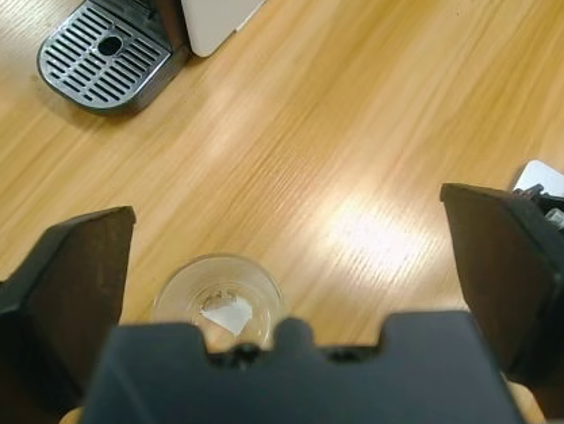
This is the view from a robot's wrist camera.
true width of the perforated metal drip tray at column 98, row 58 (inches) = 3
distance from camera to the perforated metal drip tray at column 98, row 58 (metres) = 0.31
